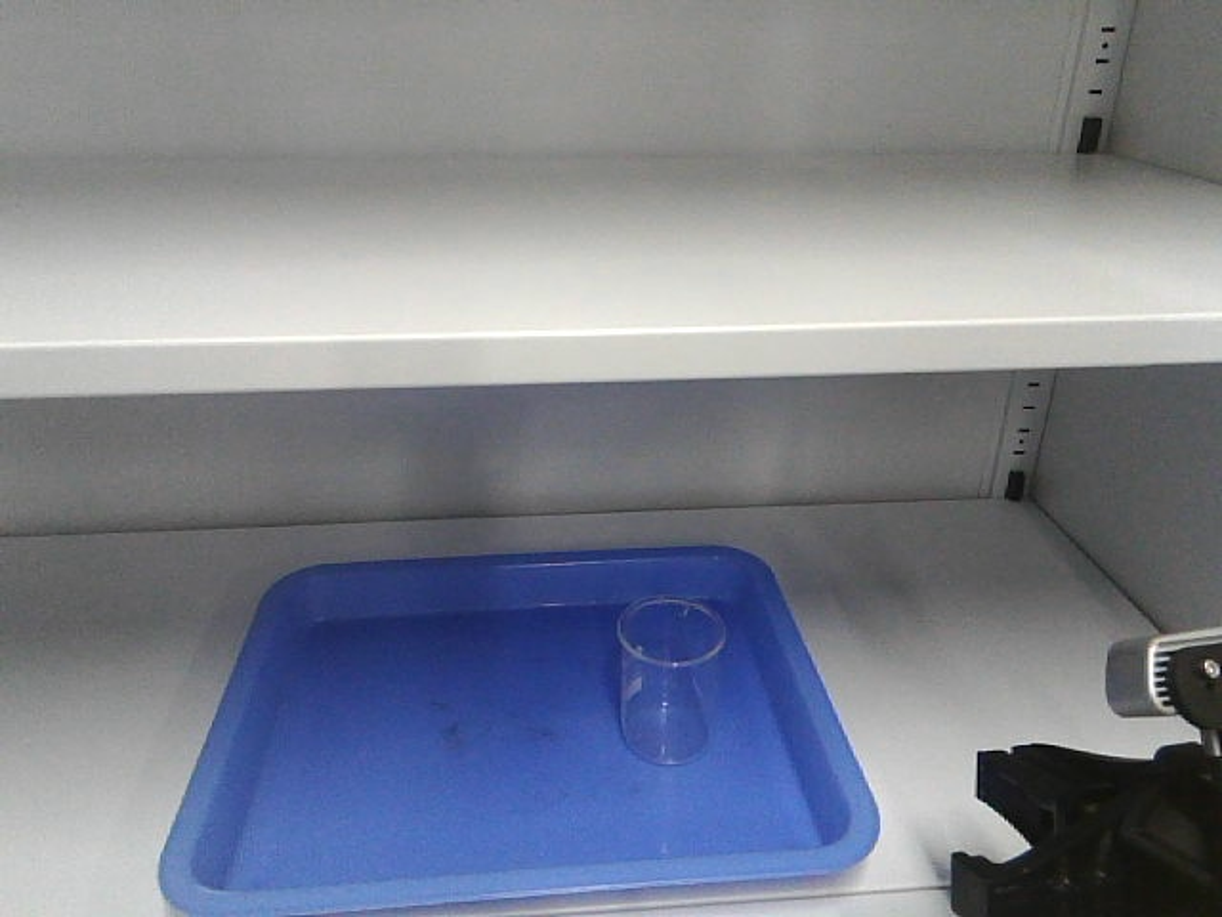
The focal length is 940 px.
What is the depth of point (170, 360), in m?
0.31
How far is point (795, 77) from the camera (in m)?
0.64
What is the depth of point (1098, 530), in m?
0.69
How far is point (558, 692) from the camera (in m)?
0.56
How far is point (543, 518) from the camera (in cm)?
75.3
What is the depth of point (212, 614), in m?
0.64
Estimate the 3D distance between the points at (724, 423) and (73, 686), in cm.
48.1
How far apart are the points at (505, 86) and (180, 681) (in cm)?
43.4
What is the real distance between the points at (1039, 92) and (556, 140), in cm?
34.1
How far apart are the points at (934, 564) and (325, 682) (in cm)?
43.9
